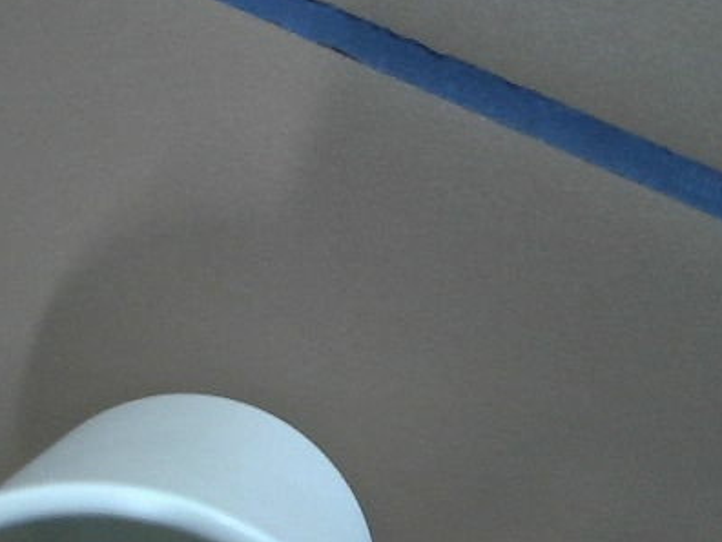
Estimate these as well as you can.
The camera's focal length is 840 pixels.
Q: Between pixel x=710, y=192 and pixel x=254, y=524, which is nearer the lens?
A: pixel x=254, y=524
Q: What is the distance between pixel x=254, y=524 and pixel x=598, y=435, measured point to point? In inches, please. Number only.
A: 4.1
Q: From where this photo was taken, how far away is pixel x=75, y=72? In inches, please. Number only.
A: 7.6
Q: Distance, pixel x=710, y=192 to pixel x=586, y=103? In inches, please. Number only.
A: 1.4
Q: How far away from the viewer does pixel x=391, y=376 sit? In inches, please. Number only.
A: 7.9
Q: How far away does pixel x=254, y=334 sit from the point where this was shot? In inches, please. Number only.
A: 7.8
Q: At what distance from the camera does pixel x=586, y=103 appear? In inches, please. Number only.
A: 7.8
